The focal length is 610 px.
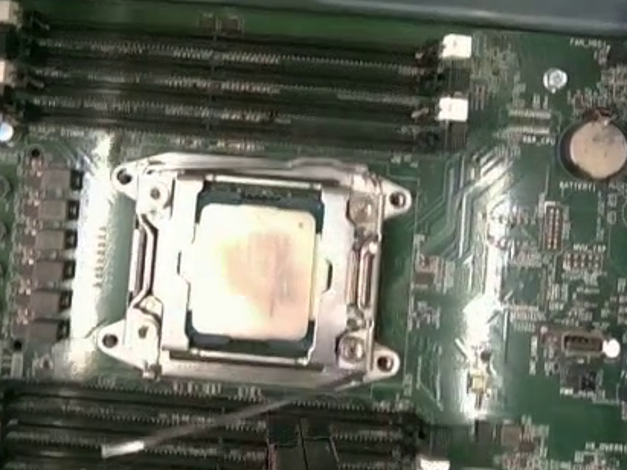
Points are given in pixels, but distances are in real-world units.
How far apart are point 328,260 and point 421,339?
43mm

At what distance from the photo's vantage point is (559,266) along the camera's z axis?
0.709ft

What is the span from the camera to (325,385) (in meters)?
0.208

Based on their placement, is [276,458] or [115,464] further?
[115,464]

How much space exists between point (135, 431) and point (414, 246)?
0.372ft

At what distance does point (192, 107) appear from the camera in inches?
8.02

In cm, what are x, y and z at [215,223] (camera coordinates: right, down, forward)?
(-3.2, -0.4, 19.8)

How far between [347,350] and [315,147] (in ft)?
0.226

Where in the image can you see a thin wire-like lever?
(220, 421)

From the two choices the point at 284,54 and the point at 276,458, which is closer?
the point at 276,458

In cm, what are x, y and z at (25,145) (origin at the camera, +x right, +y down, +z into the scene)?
(-9.9, -3.1, 20.0)

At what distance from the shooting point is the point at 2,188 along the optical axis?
19.5cm

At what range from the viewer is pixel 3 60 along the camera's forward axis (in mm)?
185

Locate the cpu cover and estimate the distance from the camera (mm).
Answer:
[254,182], 202 mm

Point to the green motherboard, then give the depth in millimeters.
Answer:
[511, 296], 215 millimeters

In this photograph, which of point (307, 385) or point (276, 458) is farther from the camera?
point (307, 385)

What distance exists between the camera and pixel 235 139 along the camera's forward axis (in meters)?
0.205

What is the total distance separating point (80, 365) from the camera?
0.201m

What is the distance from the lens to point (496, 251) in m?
0.214

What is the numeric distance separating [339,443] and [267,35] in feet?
0.458
